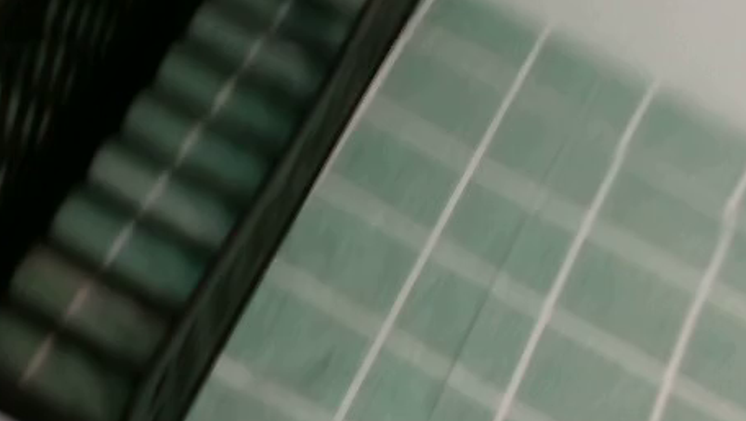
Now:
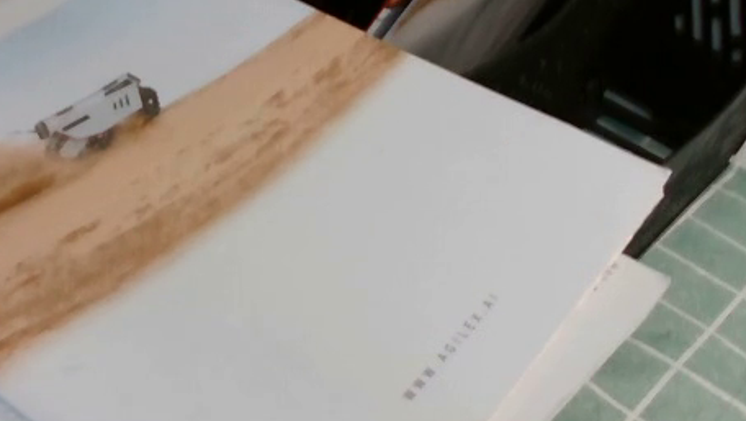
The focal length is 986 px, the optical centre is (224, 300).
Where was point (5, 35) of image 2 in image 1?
out of view
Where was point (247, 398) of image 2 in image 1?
out of view
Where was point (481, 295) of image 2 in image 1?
out of view
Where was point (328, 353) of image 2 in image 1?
out of view
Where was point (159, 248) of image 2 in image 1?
out of view
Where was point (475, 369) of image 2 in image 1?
out of view
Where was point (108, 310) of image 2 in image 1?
out of view
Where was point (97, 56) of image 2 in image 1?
out of view
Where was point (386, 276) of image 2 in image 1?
out of view
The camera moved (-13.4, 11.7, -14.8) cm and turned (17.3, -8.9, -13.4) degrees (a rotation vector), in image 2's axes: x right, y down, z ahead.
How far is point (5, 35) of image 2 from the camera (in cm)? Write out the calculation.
Match in image 1: out of view, so can't triangulate
Depth ≈ 38.3 cm
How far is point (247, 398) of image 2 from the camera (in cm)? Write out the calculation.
Match in image 1: out of view, so can't triangulate
Depth ≈ 27.3 cm
